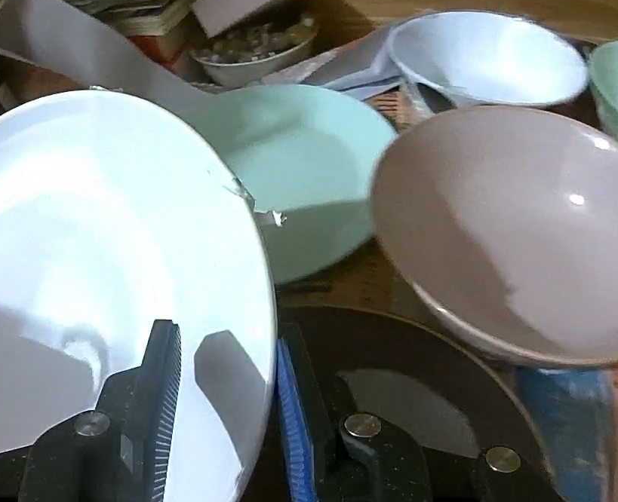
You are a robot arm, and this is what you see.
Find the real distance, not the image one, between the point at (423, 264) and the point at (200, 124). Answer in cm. 20.4 cm
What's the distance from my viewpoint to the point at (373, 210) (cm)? 18.4 cm
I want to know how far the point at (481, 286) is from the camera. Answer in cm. 22.0 cm
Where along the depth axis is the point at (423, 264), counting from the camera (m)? 0.200 m
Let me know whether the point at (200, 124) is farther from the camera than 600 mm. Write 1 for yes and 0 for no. 0
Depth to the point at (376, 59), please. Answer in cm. 33.4 cm
